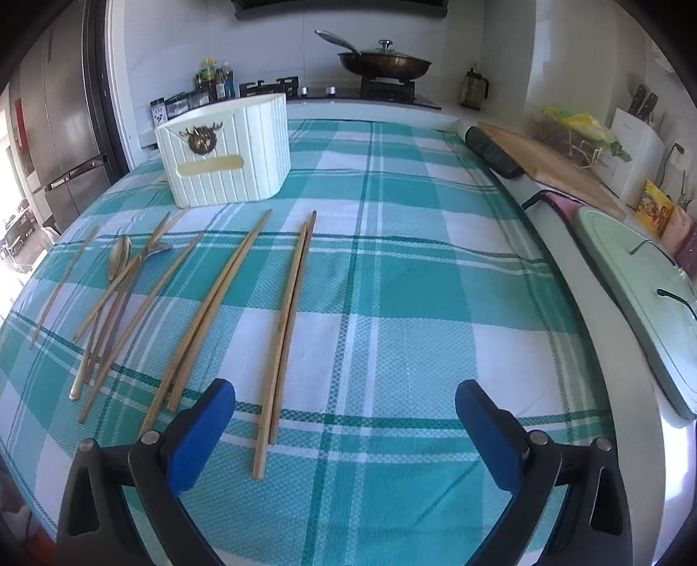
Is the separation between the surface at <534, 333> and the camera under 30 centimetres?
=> Yes.
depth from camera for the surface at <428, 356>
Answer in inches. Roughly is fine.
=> 7 inches.
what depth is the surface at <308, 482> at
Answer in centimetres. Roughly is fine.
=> 12 centimetres.
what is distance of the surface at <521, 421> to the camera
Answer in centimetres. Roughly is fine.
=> 14 centimetres.
